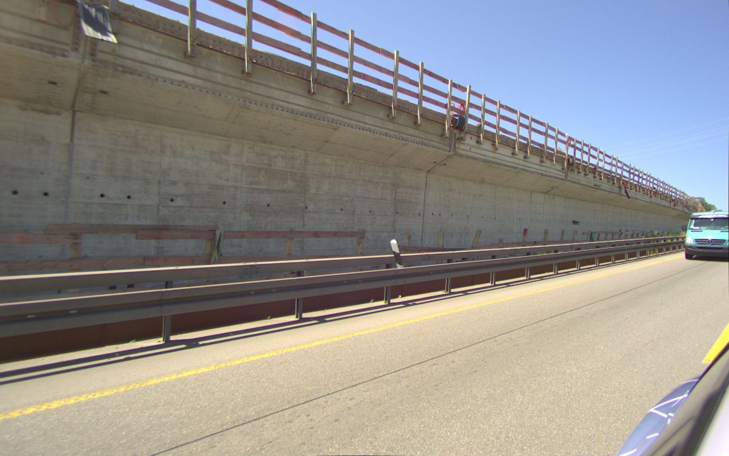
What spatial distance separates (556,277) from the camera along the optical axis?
36.7ft

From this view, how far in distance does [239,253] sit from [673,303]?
9172mm

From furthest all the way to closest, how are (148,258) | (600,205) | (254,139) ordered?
(600,205) > (254,139) > (148,258)

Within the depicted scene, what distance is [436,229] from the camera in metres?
13.8

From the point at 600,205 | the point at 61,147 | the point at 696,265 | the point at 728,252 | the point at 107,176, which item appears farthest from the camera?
the point at 600,205

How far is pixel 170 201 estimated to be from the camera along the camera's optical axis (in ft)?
26.0

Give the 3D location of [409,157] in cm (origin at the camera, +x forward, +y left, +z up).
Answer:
(1211, -159, 203)

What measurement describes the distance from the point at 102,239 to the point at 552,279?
1101 centimetres

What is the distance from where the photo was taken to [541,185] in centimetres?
1877

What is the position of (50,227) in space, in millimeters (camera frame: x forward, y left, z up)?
(5393, 4429, -45)

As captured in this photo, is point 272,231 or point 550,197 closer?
point 272,231

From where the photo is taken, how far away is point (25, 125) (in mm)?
6390

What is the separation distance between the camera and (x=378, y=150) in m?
11.1

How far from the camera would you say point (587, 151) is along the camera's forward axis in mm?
20635

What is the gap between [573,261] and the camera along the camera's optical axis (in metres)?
15.0

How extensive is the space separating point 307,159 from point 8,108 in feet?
19.2

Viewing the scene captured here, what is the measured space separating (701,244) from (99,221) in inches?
915

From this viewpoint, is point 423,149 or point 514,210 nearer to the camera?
point 423,149

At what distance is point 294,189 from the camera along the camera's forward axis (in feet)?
32.3

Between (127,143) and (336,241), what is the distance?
5552 millimetres

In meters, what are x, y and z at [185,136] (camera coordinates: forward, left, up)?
(8.05, 3.73, 1.78)

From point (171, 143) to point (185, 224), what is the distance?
2.28m

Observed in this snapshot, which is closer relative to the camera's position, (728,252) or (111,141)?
(111,141)
